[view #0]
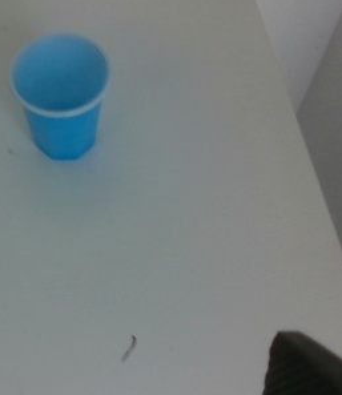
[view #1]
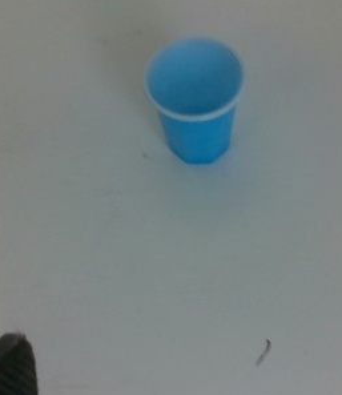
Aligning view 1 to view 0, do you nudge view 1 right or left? left
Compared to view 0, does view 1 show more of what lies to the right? no
